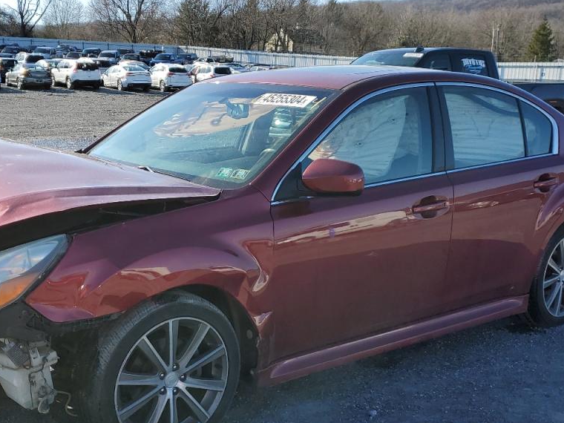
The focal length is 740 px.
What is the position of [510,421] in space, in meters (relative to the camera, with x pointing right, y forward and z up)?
(1.21, 3.92, -1.11)

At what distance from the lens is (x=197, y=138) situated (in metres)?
4.24

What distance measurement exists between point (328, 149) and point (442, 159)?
0.85 m

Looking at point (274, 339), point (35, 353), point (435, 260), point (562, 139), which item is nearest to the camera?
point (35, 353)

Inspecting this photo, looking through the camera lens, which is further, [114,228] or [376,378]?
[376,378]

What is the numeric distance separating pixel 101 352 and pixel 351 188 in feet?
4.54

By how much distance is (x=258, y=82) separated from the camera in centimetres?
454

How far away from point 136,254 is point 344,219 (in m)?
1.17

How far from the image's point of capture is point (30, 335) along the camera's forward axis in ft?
9.50

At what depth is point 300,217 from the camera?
3635 mm

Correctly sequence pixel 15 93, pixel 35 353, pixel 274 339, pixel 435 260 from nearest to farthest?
1. pixel 35 353
2. pixel 274 339
3. pixel 435 260
4. pixel 15 93

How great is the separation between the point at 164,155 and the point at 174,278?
1.17 metres

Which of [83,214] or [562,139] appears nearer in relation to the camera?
[83,214]

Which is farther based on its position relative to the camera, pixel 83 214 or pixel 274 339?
pixel 274 339

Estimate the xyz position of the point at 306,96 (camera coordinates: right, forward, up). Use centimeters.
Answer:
(13, 413, 63)

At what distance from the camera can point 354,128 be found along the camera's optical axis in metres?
4.03

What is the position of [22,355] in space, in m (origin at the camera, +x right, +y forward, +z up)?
(-1.05, 2.91, -0.58)

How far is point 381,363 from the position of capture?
4610 millimetres

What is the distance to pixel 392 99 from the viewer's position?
424 centimetres

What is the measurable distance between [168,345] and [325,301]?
2.94 ft

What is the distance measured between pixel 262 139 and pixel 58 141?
44.6ft

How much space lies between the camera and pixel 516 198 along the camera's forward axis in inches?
186

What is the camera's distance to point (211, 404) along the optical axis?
343 cm
